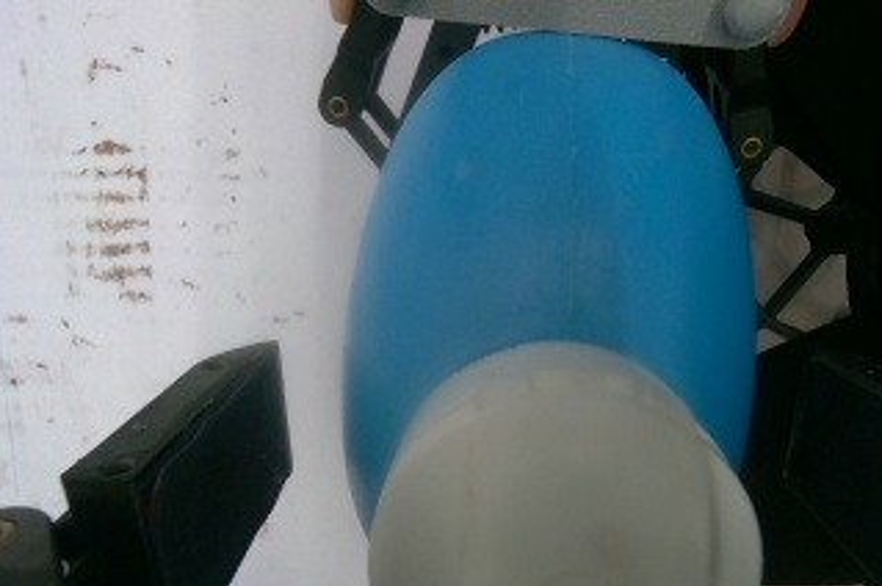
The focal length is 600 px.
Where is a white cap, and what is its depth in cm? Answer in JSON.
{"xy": [568, 534], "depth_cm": 5.9}
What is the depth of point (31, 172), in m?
0.33
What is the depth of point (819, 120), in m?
0.46
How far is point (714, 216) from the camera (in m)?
0.10
